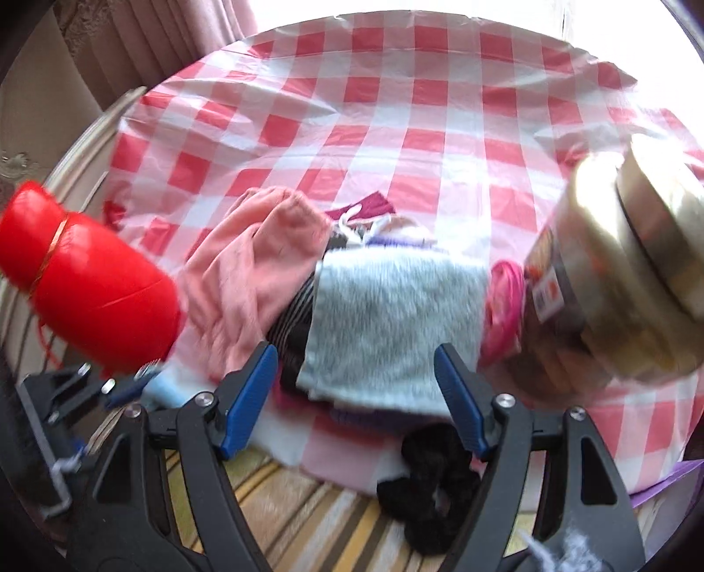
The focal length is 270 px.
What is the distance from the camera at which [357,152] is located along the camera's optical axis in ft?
1.072

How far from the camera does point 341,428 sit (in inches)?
7.01

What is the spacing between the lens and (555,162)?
27.2cm

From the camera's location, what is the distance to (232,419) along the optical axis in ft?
0.219

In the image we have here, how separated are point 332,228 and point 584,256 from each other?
0.152m

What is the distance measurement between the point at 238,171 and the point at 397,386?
36.0 cm

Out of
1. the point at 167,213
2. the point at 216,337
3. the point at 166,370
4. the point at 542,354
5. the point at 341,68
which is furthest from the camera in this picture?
the point at 341,68

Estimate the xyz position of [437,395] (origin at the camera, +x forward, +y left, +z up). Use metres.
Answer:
(0.134, -0.045, -0.067)

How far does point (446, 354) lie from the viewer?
102 mm

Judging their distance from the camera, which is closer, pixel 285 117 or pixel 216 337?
pixel 216 337

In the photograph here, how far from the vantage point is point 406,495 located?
0.123 m

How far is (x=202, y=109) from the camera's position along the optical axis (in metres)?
0.311

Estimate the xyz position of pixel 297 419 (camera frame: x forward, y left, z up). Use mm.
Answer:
(185, 45, -113)

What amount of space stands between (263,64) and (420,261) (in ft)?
1.641

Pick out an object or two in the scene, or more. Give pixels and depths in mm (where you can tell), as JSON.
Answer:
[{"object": "blue-grey towel", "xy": [395, 324], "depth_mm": 141}, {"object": "pink hair band", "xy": [505, 298]}, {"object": "pink towel", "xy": [255, 272], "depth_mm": 164}]

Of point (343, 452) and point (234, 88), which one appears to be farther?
point (234, 88)

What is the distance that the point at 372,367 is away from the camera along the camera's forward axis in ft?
0.461

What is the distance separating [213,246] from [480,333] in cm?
19.1
